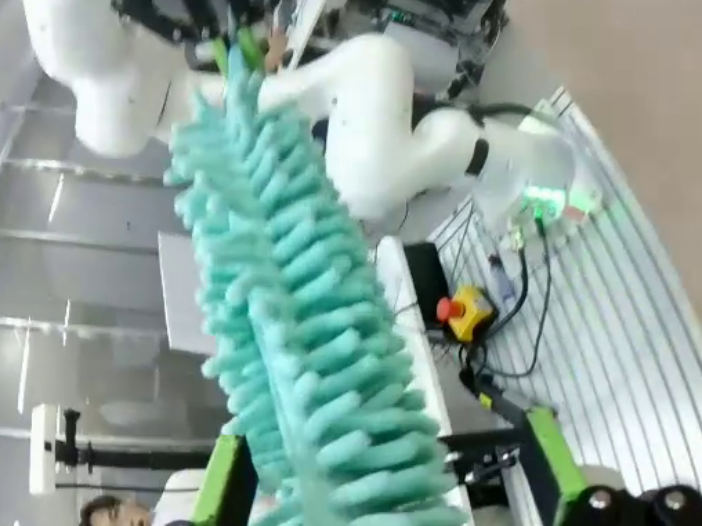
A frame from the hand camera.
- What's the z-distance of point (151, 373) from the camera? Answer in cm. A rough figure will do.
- 268 cm
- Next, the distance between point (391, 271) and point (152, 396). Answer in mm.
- 2135 mm
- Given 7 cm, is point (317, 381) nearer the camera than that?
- nope
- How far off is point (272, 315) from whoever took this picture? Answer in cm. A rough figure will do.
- 18 cm
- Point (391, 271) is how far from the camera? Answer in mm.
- 1023 mm
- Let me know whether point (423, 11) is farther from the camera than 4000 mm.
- nope
